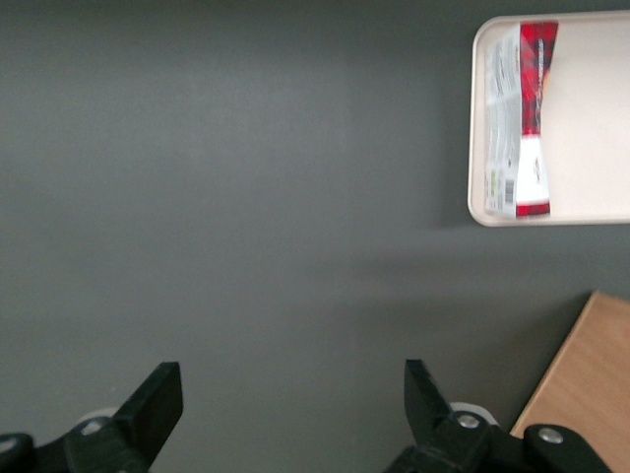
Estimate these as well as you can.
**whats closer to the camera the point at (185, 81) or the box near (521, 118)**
The box near (521, 118)

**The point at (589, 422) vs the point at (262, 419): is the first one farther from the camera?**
No

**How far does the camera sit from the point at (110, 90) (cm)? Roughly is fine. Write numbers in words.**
Fifty-two centimetres

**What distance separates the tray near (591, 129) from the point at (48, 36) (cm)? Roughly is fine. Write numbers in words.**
Seventy-four centimetres

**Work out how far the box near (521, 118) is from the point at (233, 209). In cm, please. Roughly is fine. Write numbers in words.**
Thirty-eight centimetres

